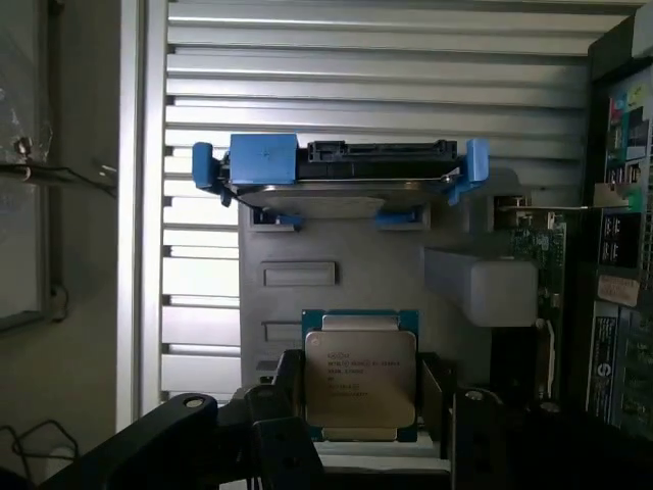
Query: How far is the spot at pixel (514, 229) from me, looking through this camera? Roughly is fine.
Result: 27 centimetres
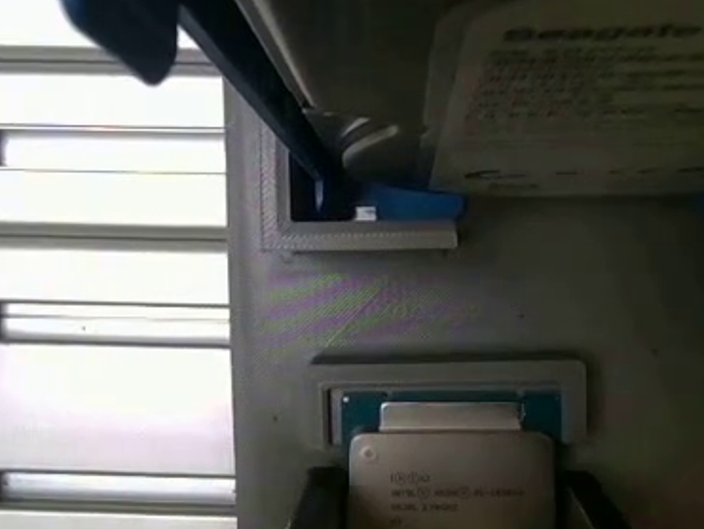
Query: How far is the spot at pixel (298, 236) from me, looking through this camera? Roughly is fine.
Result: 13 centimetres
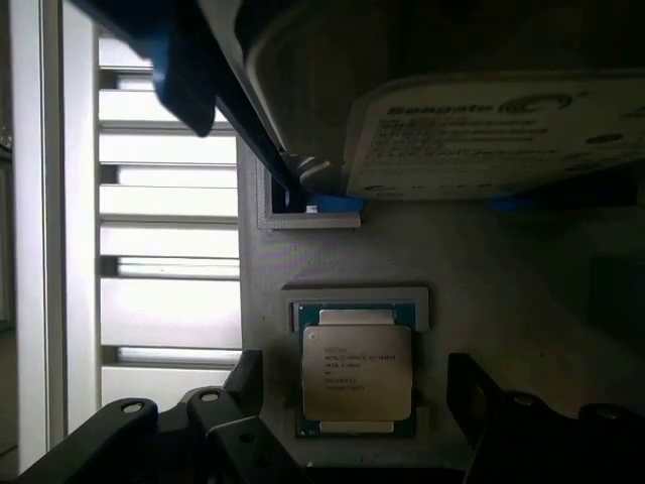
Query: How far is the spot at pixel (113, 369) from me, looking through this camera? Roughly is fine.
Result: 18 centimetres
